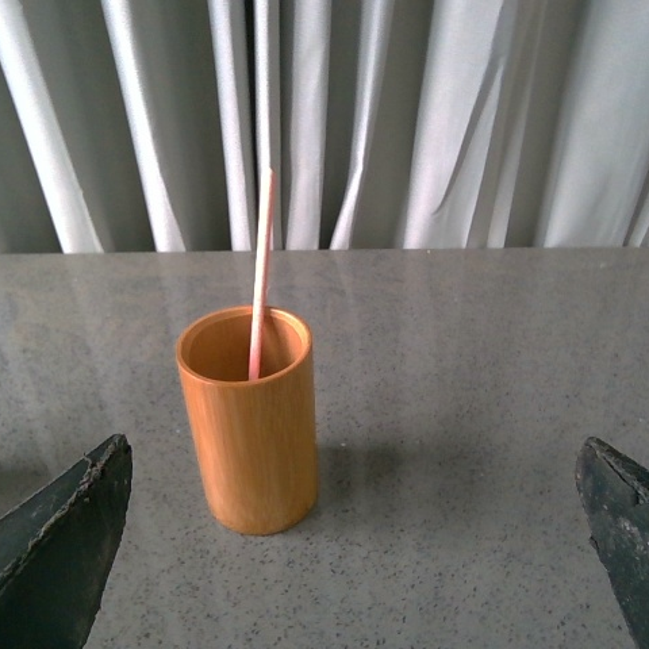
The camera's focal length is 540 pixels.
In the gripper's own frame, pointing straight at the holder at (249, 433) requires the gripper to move down.
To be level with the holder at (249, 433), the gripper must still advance 0.16 m.
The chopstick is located 0.25 m from the end effector's fingertips.
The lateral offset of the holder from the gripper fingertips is 0.04 m left.
